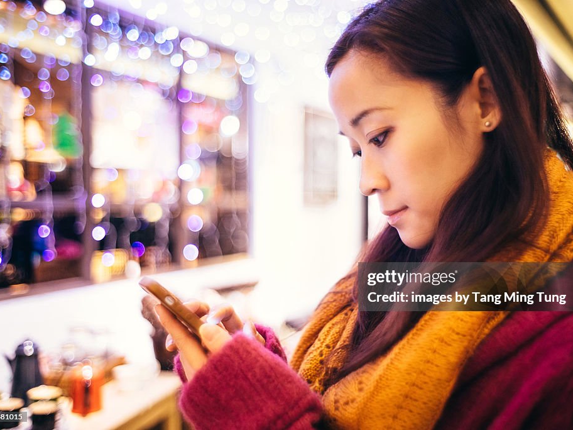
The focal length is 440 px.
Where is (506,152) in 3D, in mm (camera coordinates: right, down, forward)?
(298, -85, 595)

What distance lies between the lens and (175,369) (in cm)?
82

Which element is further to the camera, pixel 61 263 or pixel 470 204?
pixel 61 263

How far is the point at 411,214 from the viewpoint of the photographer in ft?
2.12

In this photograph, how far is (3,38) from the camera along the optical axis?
158cm

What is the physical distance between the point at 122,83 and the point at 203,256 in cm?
109

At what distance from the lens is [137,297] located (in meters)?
2.03

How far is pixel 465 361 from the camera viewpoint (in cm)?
52

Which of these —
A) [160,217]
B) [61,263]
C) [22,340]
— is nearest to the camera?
[22,340]

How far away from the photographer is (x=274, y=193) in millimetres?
2987

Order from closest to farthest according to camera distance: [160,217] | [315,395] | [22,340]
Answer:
[315,395] → [22,340] → [160,217]

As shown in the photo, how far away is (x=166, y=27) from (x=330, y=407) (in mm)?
2163

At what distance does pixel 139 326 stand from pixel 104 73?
1139 millimetres

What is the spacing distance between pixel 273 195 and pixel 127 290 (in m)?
1.25

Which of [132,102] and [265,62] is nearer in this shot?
[132,102]

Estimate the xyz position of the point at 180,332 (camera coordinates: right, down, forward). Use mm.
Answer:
(-154, 172, 650)

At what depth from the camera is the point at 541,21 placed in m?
1.57

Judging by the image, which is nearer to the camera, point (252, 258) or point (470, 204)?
point (470, 204)

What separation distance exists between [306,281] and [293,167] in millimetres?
841

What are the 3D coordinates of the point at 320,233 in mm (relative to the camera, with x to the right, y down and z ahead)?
(264, 143, 3409)

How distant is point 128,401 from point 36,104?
3.82ft

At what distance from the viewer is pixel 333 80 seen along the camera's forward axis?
2.18 feet

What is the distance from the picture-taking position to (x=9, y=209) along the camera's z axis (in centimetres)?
159
